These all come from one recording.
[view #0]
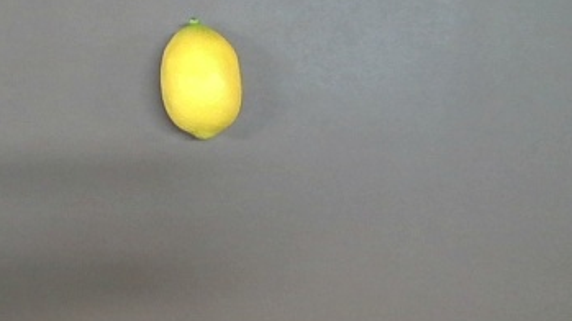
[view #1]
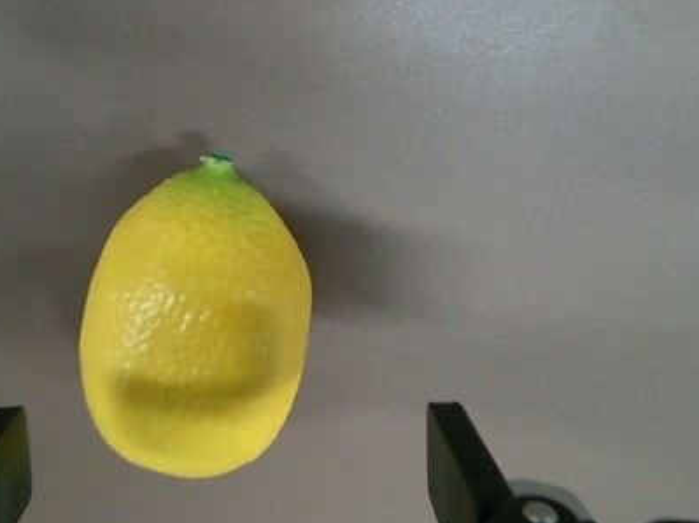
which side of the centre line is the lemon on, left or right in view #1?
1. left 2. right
1
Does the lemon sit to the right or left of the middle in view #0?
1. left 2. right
1
